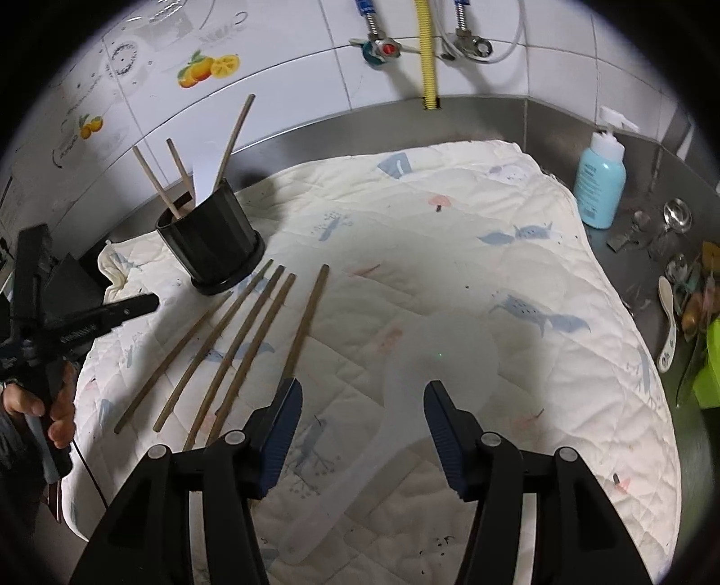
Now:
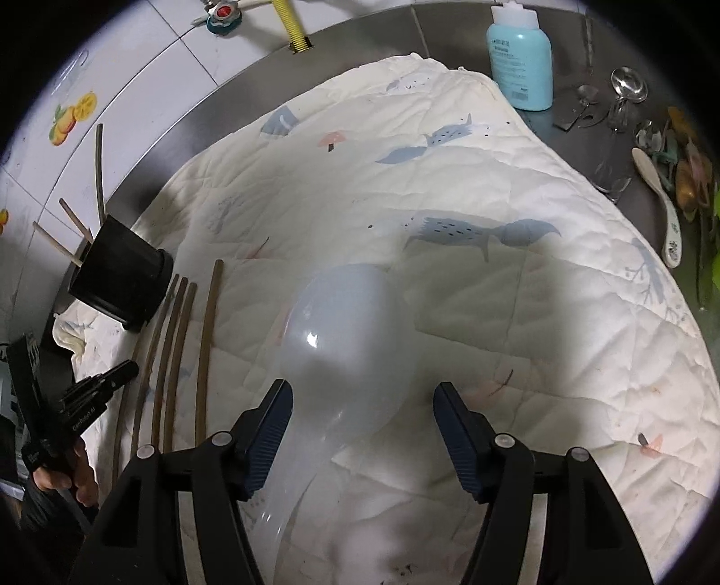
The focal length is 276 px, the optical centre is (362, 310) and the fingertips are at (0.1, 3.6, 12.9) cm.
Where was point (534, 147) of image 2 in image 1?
[589, 262]
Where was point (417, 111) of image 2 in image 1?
[512, 204]
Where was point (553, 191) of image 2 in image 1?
[593, 299]
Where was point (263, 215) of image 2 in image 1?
[371, 242]
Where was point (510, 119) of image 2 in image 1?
[578, 234]
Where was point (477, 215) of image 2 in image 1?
[541, 303]
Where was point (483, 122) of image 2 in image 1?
[559, 231]
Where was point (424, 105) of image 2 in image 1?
[518, 200]
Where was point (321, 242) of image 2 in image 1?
[426, 285]
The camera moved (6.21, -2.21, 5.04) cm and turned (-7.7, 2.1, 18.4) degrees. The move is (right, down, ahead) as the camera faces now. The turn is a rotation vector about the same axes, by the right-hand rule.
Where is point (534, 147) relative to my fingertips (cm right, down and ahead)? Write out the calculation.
Same point in image 1: (589, 262)
Lens distortion: too large to triangulate
Estimated depth: about 15.8 cm
Right of the camera: about 13.7 cm
Down from the camera: about -12.9 cm
Offset = (right, down, depth) - fingertips = (13.7, -12.9, 15.8) - (0.1, 3.6, 12.9) = (13.6, -16.5, 2.9) cm
Between the fingers? no
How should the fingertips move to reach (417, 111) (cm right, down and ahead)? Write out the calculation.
Same point in image 1: (512, 204)
Lens distortion: too large to triangulate
Estimated depth: about 21.1 cm
Right of the camera: about 5.4 cm
Down from the camera: about -19.1 cm
Offset = (right, down, depth) - fingertips = (5.4, -19.1, 21.1) - (0.1, 3.6, 12.9) = (5.3, -22.7, 8.2) cm
Between the fingers? no
